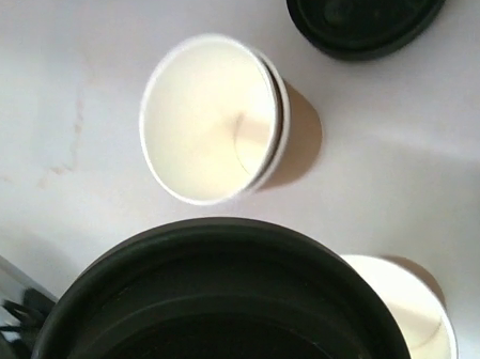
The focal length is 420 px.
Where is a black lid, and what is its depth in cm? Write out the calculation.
Location: (354, 21)
Edges: (294, 22), (430, 22)
Apparent size = 430 - 294 = 136 px
Actual size ≈ 7.5 cm
Distance = focal length * actual size / apparent size = 420 * 7.5 / 136 = 23.2 cm
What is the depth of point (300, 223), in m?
0.307
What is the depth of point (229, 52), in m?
0.216
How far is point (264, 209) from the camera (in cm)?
32.3
